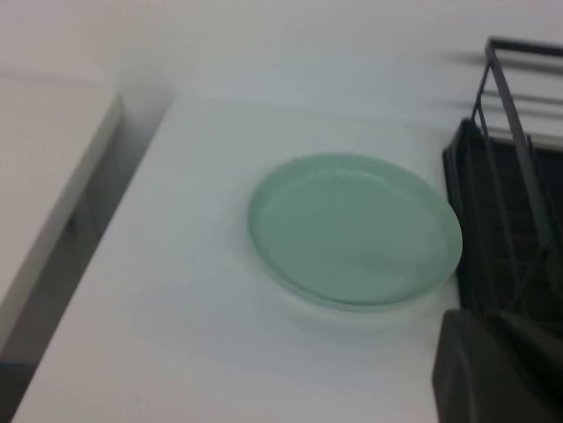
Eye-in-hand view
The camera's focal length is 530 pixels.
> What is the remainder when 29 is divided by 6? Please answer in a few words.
The remainder is 5.
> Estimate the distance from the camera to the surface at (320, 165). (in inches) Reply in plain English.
About 21.6 inches.
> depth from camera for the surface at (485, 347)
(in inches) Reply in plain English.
Roughly 3.6 inches from the viewpoint.
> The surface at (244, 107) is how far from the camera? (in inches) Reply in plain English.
About 24.7 inches.
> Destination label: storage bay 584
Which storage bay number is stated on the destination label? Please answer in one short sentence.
The destination label states storage bay 584.
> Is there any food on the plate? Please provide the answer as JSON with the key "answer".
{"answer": "no"}
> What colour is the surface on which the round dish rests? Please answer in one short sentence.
The surface is white.
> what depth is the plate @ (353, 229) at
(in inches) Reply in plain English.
That's 19.3 inches.
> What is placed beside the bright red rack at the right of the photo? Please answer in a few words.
The rack is black; a plate.
